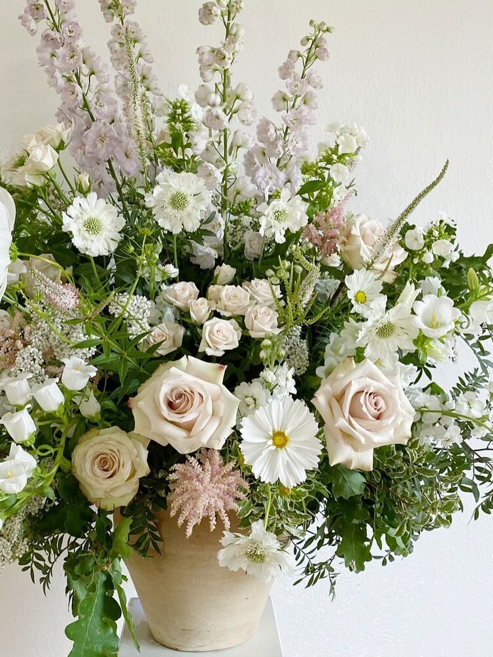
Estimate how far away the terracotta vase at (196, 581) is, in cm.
84.0
